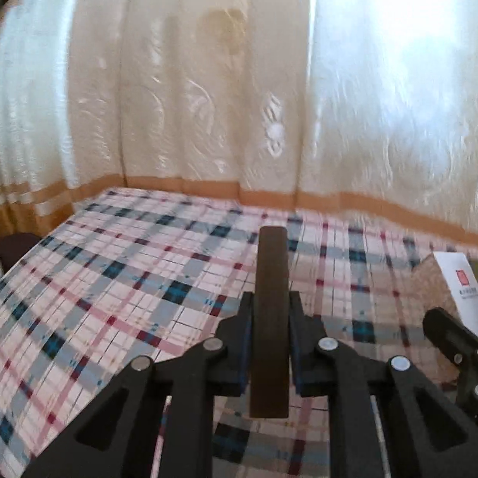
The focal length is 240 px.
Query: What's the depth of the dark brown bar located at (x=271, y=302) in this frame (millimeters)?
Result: The depth is 106 millimeters.
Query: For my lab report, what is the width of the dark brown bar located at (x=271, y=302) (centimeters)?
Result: Something like 1.6 centimeters.
